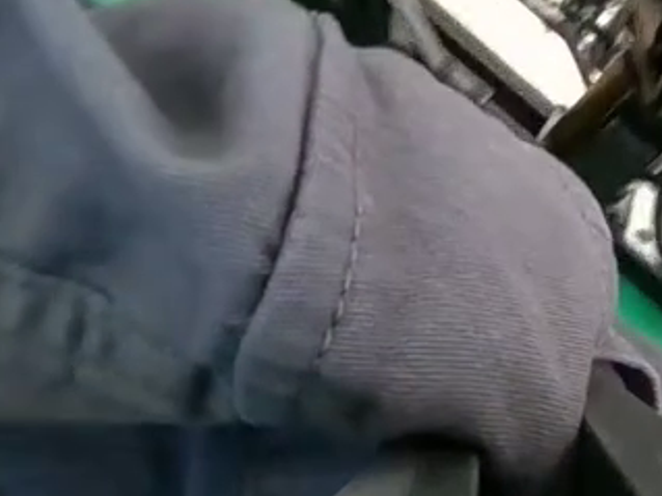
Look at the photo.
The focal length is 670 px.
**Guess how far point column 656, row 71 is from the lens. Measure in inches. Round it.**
11 inches

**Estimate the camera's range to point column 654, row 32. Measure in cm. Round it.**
27 centimeters

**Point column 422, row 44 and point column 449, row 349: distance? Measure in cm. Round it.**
29 centimeters

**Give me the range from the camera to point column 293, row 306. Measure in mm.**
80 millimeters

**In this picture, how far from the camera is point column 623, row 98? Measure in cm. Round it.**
31 centimeters

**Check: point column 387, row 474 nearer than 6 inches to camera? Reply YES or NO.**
YES

